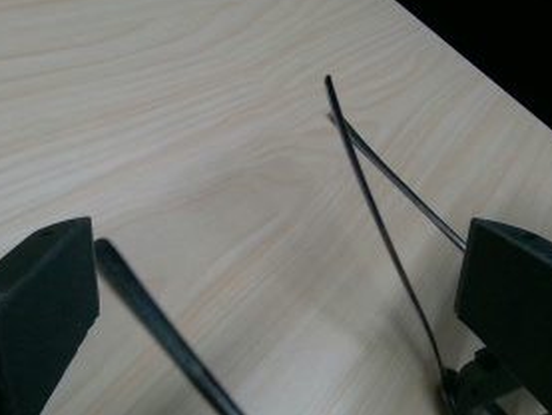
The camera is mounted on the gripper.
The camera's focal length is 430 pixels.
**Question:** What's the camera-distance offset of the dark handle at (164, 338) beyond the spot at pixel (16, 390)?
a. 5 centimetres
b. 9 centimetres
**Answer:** b

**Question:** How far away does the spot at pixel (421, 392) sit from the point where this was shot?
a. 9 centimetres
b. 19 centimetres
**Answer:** b

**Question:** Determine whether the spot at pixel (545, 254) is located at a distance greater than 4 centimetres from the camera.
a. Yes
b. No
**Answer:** a

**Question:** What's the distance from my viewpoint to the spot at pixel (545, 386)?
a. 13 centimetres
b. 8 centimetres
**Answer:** b

